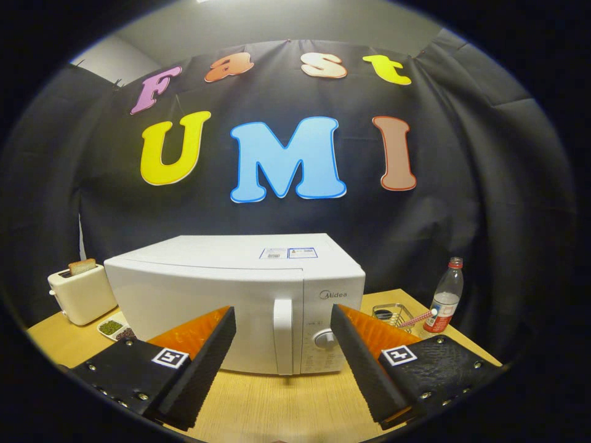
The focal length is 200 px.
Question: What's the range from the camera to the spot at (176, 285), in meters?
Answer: Looks like 0.198 m.

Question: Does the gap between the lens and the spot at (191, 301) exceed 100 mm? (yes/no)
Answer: Yes

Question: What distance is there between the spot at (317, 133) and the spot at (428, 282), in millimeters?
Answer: It's about 686 mm.

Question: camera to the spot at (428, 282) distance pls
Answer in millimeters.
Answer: It's 569 mm away.

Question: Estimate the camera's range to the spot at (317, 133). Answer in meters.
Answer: The camera is 0.575 m from the spot at (317, 133).

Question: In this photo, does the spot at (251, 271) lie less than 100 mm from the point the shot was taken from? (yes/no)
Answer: No

